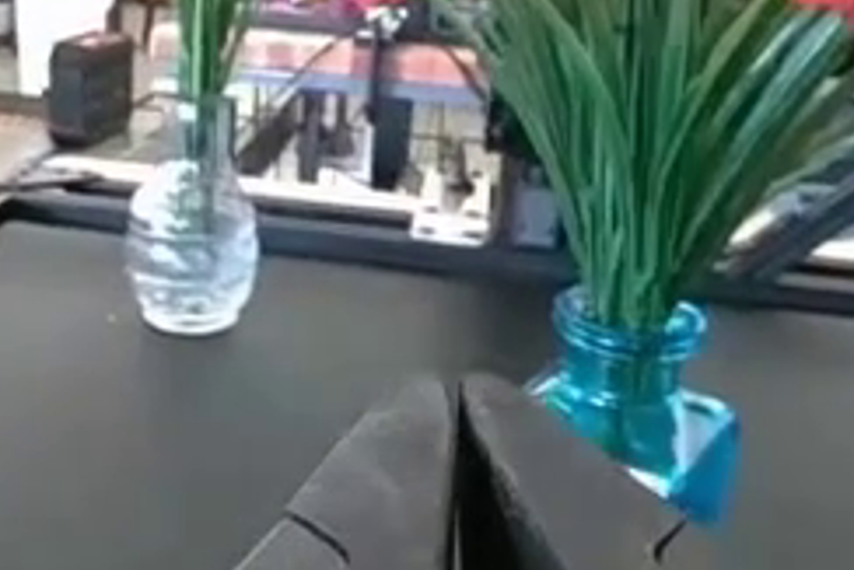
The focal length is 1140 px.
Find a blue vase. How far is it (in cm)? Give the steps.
Pixel: (638, 400)
Opposite edges: (550, 366), (740, 427)
Apparent size = sqrt((740 - 550)^2 + (427 - 366)^2) = 200 px
Actual size: about 6.5 cm
Distance = focal length * actual size / apparent size = 1140 * 6.5 / 200 = 37.0 cm
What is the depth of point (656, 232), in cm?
32.6
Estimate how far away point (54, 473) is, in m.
0.49
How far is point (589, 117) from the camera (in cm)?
31.9
